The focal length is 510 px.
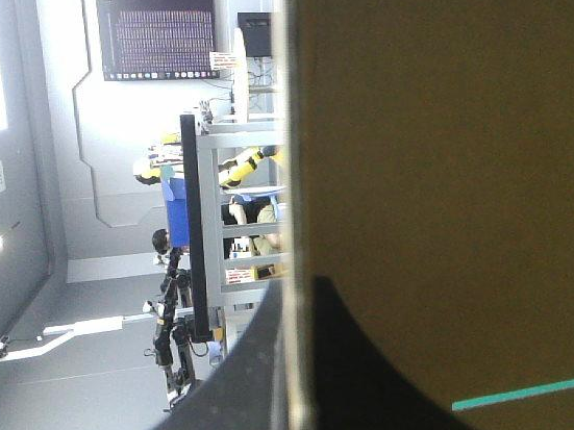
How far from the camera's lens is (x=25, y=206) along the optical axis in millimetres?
3867

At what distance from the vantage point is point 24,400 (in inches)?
124.51

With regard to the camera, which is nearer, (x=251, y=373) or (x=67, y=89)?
(x=251, y=373)

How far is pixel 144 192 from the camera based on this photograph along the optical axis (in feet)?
13.88

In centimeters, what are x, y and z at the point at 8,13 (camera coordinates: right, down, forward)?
(-191.7, -139.8, 353.9)

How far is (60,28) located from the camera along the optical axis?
12.166ft

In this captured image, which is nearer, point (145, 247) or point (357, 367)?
point (357, 367)

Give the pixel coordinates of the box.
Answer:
[457, 165]

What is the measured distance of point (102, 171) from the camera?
4.11 m

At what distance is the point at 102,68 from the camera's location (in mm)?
3850

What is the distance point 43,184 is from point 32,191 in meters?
0.10

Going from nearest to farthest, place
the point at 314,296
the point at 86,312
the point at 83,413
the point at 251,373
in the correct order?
1. the point at 251,373
2. the point at 314,296
3. the point at 83,413
4. the point at 86,312

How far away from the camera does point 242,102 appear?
300.9 centimetres

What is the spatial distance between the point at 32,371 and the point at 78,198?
1344 millimetres

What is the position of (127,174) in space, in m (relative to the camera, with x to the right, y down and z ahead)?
(-1.279, -0.329, 4.159)

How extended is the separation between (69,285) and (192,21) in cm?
236.4

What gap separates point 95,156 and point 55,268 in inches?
37.98

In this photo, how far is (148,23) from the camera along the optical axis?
3.81 meters
